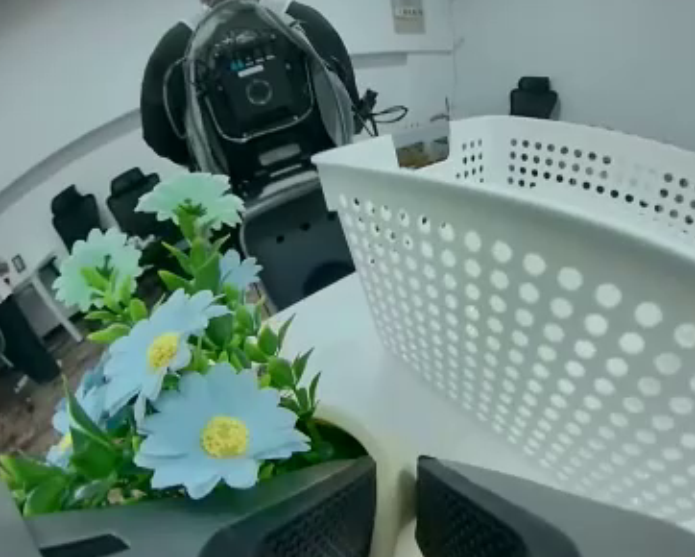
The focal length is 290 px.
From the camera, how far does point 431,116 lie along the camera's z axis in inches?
133.08

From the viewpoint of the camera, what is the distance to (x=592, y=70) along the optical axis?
1818 millimetres

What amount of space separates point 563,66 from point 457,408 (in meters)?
3.453

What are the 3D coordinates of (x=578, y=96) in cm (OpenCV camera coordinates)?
(212.9, -186.1, 205.9)

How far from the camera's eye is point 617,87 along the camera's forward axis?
1.692m

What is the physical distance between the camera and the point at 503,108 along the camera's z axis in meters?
2.840

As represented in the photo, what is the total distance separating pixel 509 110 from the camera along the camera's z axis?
8.773ft

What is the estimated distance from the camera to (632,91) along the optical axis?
1.582 metres

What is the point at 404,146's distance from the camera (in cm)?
340.3

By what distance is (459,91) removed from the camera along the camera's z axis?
323.1cm

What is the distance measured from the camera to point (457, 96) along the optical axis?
3.290 meters

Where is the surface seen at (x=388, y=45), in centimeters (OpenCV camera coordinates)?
(34.5, -254.2, 273.0)

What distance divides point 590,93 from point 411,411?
335.9 centimetres

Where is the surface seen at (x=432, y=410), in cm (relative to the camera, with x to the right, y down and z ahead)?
(7.8, 12.5, 24.8)
